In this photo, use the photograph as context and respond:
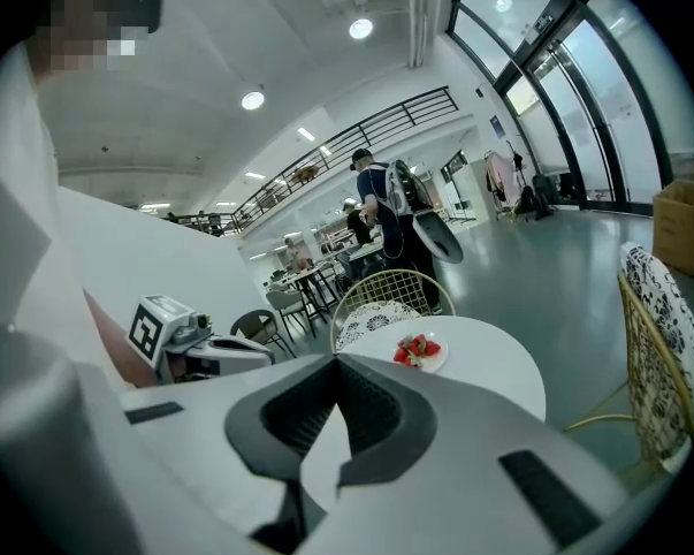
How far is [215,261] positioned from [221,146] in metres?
3.511

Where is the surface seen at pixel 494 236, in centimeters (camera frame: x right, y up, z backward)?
(269.7, 72.6, -261.0)

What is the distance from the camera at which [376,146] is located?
140.28 inches

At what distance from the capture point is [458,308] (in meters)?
1.580

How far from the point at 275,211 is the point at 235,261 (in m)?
2.199

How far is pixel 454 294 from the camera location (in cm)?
184.0

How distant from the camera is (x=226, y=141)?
3.329 m

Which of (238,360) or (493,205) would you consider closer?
(238,360)

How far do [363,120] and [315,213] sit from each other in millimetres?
2775

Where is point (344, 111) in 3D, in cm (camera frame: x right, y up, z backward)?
(-2.2, 433.8, -348.1)

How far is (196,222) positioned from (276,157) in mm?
3338

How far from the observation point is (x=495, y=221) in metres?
3.269

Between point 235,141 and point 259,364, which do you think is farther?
point 235,141

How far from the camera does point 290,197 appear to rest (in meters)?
4.541

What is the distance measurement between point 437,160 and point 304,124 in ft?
12.612

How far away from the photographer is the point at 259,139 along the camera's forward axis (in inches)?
144.88

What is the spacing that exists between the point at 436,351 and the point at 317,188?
4821mm

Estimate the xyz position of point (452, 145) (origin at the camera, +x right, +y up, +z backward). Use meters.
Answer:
(2.799, 3.410, -3.487)

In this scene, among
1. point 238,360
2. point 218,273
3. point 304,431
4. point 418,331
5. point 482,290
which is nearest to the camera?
point 304,431

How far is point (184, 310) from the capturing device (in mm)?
192

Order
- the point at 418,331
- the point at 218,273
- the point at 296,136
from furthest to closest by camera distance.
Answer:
the point at 296,136 → the point at 218,273 → the point at 418,331

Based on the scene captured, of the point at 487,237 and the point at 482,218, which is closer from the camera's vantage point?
the point at 487,237

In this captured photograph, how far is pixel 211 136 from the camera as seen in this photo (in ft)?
10.029
